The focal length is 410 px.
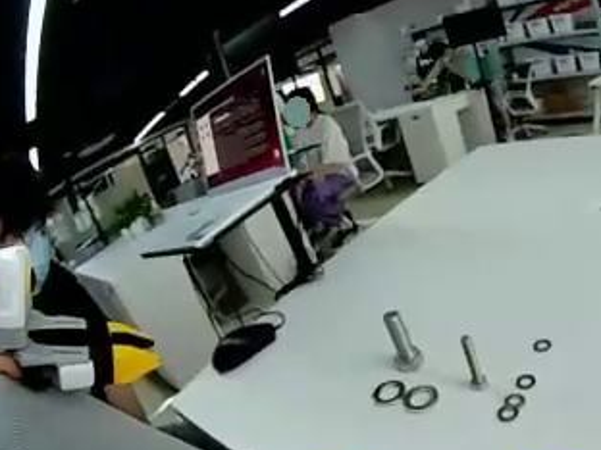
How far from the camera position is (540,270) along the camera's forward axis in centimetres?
46.3

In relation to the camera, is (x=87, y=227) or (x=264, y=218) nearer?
(x=264, y=218)

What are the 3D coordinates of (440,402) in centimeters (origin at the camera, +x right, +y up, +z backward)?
(12.6, -16.8, -33.8)

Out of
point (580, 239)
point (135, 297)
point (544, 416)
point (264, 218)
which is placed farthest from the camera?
point (264, 218)

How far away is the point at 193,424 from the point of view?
49.5cm

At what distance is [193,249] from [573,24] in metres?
5.660

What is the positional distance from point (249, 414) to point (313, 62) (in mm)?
6660

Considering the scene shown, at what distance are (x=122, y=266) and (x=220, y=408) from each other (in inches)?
81.06

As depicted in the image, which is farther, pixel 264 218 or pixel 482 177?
pixel 264 218

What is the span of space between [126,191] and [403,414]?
231.36 inches

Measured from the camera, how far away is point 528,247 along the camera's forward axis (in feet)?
1.743

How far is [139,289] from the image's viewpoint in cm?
214.9

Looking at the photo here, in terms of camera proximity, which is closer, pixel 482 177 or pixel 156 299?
pixel 482 177

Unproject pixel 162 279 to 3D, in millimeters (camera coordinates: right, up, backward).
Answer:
(-794, -275, -2206)

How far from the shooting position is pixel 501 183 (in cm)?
83.5

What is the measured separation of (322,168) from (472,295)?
2378mm

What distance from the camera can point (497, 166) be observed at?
973 millimetres

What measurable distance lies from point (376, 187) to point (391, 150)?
1.403 ft

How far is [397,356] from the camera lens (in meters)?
0.430

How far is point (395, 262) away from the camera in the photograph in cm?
67.5

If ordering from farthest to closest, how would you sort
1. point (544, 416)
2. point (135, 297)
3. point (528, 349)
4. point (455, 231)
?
point (135, 297) → point (455, 231) → point (528, 349) → point (544, 416)

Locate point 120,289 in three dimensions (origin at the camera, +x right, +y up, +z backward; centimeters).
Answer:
(-102.4, -30.4, -209.6)

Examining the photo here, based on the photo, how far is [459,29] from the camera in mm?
3696
